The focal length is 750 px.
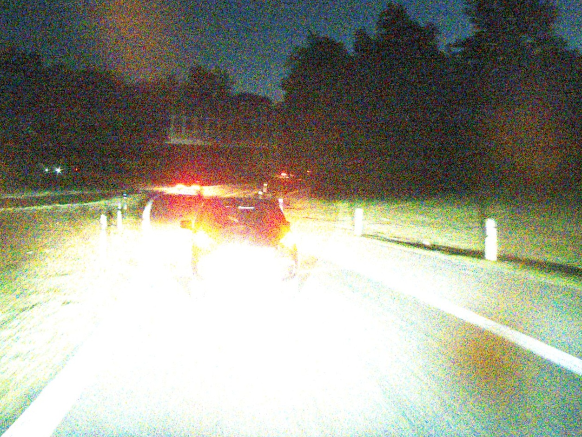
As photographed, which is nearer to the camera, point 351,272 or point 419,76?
point 351,272

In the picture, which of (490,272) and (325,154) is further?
(325,154)

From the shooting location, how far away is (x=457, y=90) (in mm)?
49114

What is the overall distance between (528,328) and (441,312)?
1413 mm

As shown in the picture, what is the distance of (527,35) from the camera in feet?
176

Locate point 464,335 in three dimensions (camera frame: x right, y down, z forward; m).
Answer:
(1.92, 1.23, 8.34)

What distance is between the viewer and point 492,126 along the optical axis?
52.8m

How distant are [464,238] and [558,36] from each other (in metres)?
31.7

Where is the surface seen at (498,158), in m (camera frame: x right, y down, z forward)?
(13.19, -3.63, 47.66)

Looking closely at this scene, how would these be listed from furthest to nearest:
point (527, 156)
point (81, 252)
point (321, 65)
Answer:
point (321, 65), point (527, 156), point (81, 252)

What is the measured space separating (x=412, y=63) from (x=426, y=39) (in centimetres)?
1041

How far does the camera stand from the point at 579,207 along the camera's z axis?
107 feet

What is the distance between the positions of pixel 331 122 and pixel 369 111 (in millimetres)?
3390

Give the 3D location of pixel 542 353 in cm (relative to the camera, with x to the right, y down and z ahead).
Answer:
(247, 127, 740)

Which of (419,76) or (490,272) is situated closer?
(490,272)

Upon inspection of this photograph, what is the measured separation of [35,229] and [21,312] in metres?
18.6

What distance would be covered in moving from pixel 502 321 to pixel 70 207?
35.9m

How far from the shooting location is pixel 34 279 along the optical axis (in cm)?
1373

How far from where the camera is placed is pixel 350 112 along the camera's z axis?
52.1 m

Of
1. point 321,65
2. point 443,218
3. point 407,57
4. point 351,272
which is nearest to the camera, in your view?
point 351,272

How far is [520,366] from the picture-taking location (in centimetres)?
686

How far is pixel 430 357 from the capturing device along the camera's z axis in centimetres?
722

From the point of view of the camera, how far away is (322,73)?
200 feet
